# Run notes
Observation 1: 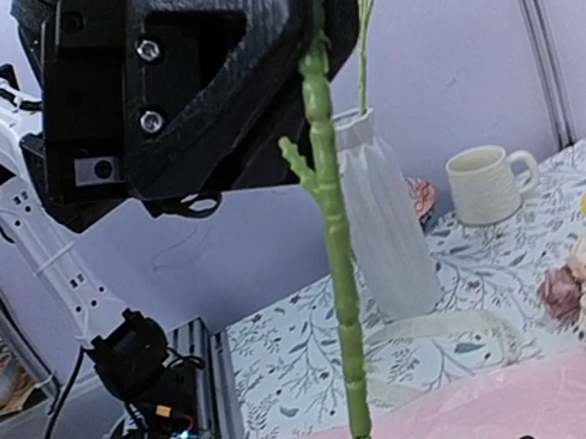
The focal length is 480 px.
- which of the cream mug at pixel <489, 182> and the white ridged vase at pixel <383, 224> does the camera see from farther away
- I think the cream mug.
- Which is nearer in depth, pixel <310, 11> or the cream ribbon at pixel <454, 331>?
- That's pixel <310, 11>.
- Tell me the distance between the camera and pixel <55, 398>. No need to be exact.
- The depth is 0.71 metres.
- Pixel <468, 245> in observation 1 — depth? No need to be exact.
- It's about 0.62 metres away.
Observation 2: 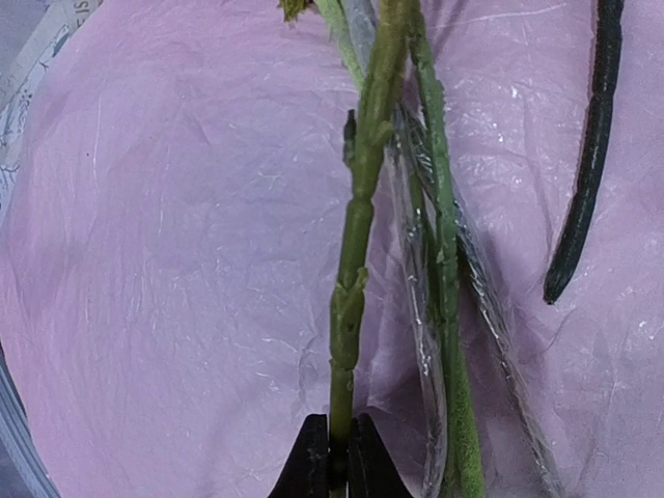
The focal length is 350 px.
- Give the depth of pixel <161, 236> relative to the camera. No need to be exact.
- Estimated at 0.12 metres.
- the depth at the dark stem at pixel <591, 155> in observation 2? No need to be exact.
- Maybe 0.07 metres.
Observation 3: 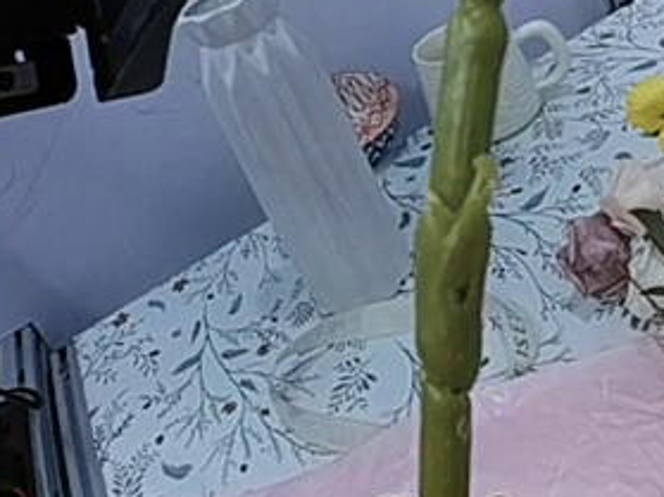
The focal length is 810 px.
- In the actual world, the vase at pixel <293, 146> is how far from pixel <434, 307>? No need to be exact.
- I'd say 0.44 metres.
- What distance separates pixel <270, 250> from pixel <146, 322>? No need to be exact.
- Roughly 0.13 metres in a straight line.
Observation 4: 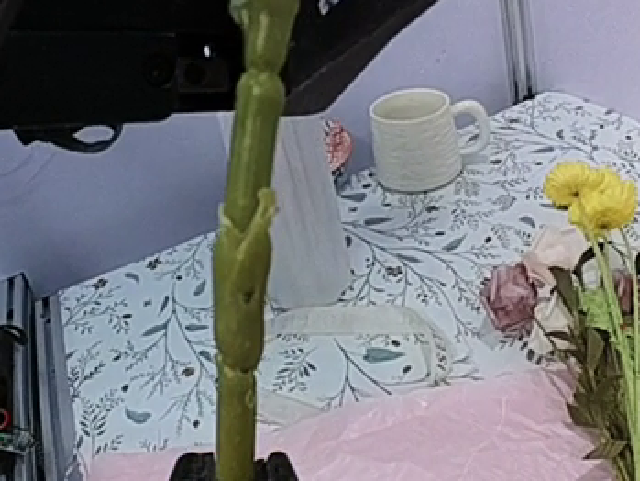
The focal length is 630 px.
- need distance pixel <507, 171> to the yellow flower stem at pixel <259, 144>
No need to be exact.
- About 0.64 metres.
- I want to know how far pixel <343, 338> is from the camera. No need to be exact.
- Approximately 0.52 metres.
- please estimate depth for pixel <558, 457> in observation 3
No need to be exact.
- Around 0.40 metres.
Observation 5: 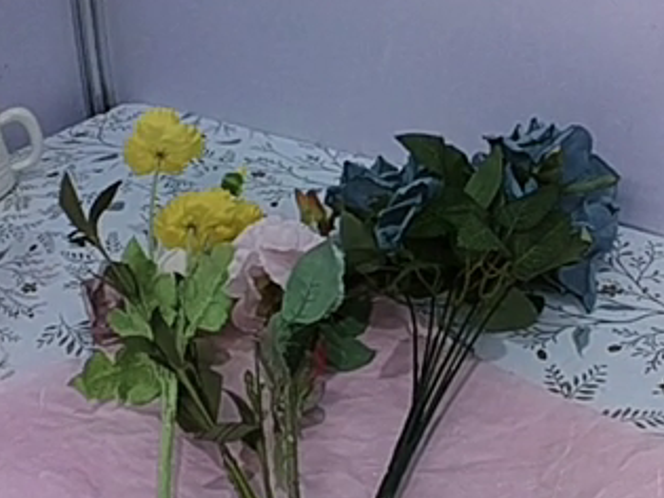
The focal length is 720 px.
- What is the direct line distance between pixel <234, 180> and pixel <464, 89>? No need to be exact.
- Somewhere around 0.22 metres.
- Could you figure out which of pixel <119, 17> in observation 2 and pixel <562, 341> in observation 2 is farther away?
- Pixel <119, 17> in observation 2 is farther.
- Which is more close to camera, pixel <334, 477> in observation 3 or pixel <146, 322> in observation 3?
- Going with pixel <334, 477> in observation 3.
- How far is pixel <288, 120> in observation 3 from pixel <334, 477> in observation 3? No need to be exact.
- I get 0.22 metres.
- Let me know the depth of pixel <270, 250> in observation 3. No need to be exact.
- Depth: 0.70 metres.
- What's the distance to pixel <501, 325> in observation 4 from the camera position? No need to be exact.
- Pixel <501, 325> in observation 4 sits about 0.47 metres away.
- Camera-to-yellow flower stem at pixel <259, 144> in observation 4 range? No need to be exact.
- Approximately 0.07 metres.
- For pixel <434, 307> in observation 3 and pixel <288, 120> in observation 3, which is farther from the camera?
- Looks like pixel <288, 120> in observation 3.
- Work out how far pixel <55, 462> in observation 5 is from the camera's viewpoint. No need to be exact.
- That's 0.37 metres.
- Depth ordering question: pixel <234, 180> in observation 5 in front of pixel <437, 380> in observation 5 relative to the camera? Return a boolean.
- False
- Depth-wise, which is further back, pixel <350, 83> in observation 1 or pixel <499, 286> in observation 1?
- I'd go with pixel <350, 83> in observation 1.
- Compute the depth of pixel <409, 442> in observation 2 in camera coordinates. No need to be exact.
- It's 0.09 metres away.
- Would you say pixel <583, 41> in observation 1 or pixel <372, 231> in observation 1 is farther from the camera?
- The more distant is pixel <583, 41> in observation 1.
